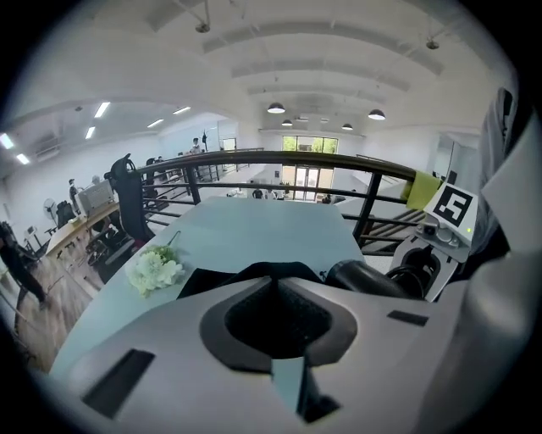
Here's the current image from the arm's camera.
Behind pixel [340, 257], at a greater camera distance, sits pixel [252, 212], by 0.25 metres.
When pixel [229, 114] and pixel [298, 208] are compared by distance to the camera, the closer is pixel [298, 208].
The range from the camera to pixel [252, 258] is 0.35 metres.
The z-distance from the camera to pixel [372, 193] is 0.73 metres.
